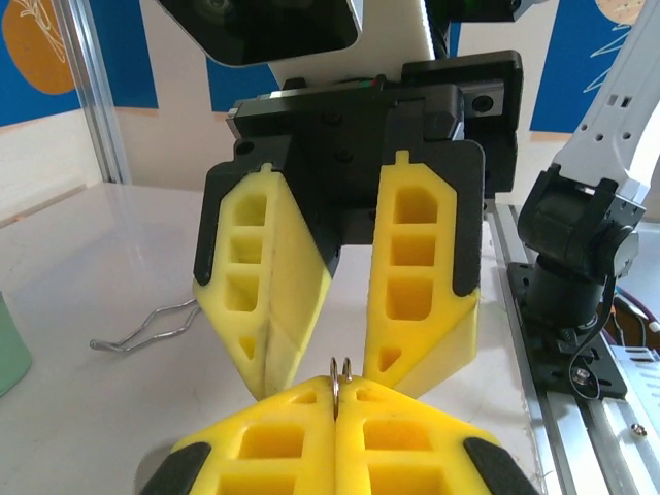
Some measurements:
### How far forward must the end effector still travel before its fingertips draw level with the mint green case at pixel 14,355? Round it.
Roughly 19 cm

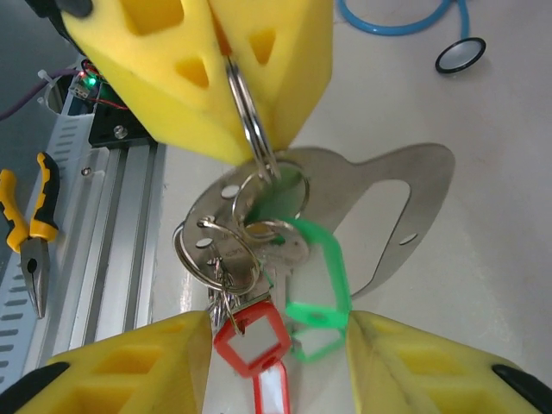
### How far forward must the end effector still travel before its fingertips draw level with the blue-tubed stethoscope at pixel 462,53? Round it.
Roughly 30 cm

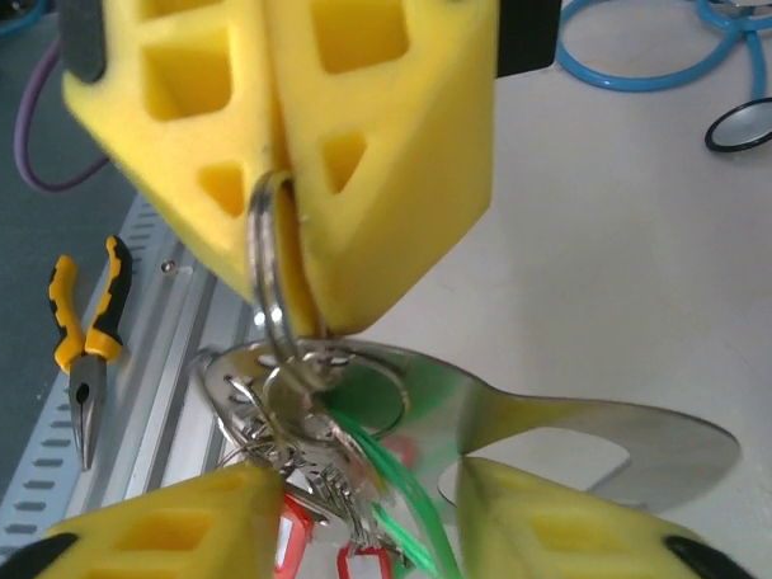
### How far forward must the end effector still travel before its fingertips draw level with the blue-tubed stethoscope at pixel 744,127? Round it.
Roughly 26 cm

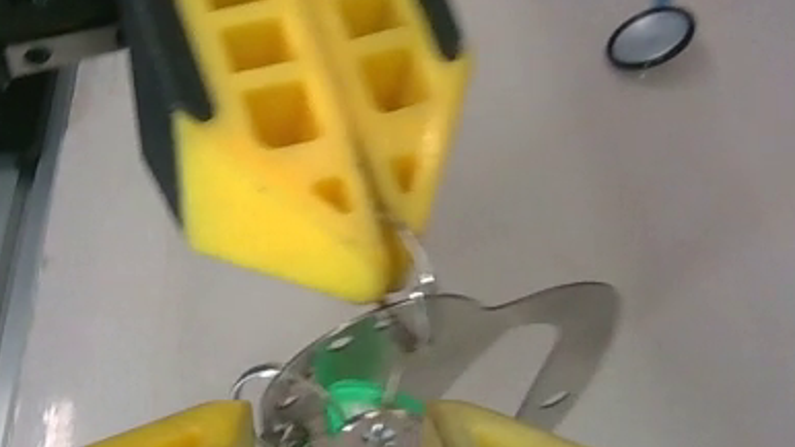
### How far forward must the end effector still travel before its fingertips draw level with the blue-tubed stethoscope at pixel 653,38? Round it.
Roughly 33 cm

